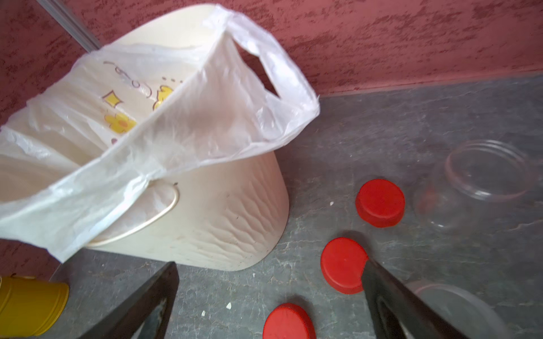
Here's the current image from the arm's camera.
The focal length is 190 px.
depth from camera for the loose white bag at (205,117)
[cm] 12.4
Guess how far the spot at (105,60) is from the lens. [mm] 255
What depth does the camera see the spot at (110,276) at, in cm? 42.7
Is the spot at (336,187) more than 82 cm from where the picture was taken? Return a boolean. false
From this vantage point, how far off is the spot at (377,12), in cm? 36.4
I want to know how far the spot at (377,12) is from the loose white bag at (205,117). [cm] 42.4
